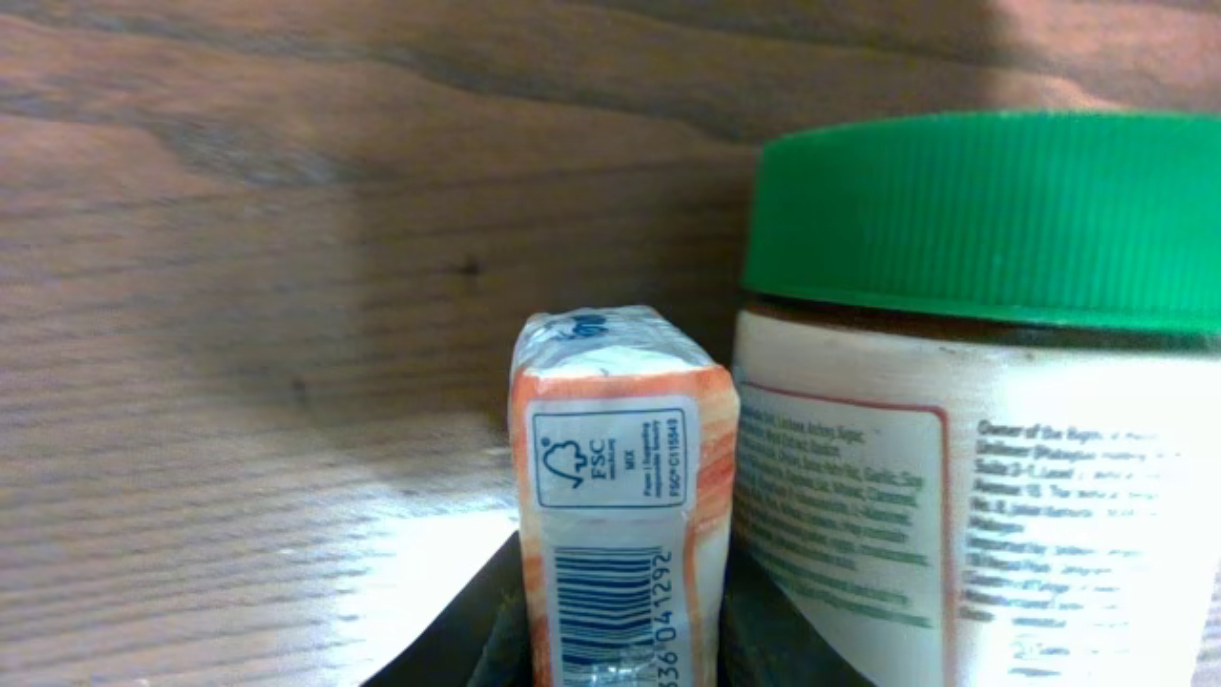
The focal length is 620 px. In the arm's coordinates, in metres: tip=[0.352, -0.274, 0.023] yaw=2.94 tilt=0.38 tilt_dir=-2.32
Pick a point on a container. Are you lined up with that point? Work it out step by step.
Container: pixel (977, 359)
Going straight down, the gripper lands at: (609, 563)
Gap right in the picture ≈ 0.032 m
Gap up in the picture ≈ 0.036 m
Picture right, in the arm's axes = (cos(yaw), sin(yaw)) = (cos(2.94), sin(2.94)) = (-0.980, 0.200)
Picture up, in the arm's axes = (-sin(yaw), cos(yaw)) = (-0.200, -0.980)
Move = gap right · picture right + gap up · picture up = 0.032 · (-0.980, 0.200) + 0.036 · (-0.200, -0.980) = (-0.039, -0.029) m
Goal = tip + move = (0.352, -0.274) + (-0.039, -0.029) = (0.313, -0.303) m
Length of the move = √((-0.039)² + (-0.029)²) = 0.049 m
Lined up (within 0.02 m)? 0.049 ≥ 0.02, so no
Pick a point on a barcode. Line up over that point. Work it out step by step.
Barcode: pixel (603, 579)
Going straight down, the gripper lands at: (609, 563)
Gap right in the picture ≈ -0.007 m
Gap up in the picture ≈ 0.012 m (as if seen from straight overhead; perspective puts the point's pixel below the landing spot)
Picture right, in the arm's axes = (cos(yaw), sin(yaw)) = (cos(2.94), sin(2.94)) = (-0.980, 0.200)
Picture up, in the arm's axes = (-sin(yaw), cos(yaw)) = (-0.200, -0.980)
Move = gap right · picture right + gap up · picture up = -0.007 · (-0.980, 0.200) + 0.012 · (-0.200, -0.980) = (0.004, -0.013) m
Goal = tip + move = (0.352, -0.274) + (0.004, -0.013) = (0.356, -0.287) m
Length of the move = √(0.004² + (-0.013)²) = 0.014 m
Lined up to begin with (within 0.02 m)? 0.014 < 0.02, so yes
